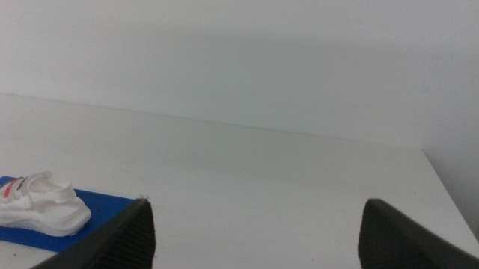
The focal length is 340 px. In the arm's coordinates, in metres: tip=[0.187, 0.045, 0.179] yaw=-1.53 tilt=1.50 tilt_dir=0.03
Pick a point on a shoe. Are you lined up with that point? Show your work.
Shoe: at (40, 209)
Spot straight below the gripper: below the image
Offset right in the image ≈ -0.206 m
Offset up in the image ≈ 0.202 m
Image right, in the arm's axes = (cos(yaw), sin(yaw)) = (cos(-1.53), sin(-1.53)) = (0.041, -0.999)
Image up, in the arm's axes = (-sin(yaw), cos(yaw)) = (0.999, 0.041)
Move = offset right · image right + offset up · image up = -0.206 · (0.041, -0.999) + 0.202 · (0.999, 0.041) = (0.193, 0.214) m
Goal = tip + move = (0.187, 0.045) + (0.193, 0.214) = (0.380, 0.259) m
Length of the move = √(0.193² + 0.214²) = 0.288 m
Lined up (within 0.02 m)? 0.288 ≥ 0.02, so no
